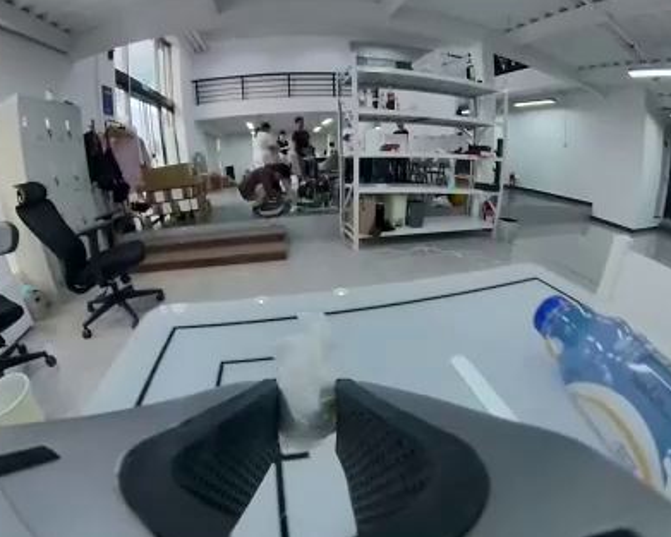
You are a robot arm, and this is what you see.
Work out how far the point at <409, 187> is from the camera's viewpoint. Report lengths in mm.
2835 millimeters

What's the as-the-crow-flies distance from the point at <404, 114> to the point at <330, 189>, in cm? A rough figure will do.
175 centimeters

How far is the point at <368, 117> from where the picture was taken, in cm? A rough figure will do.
255 centimeters

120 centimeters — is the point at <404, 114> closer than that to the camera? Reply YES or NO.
NO

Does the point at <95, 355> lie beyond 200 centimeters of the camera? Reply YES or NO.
NO

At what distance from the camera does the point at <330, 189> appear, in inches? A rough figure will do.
155 inches

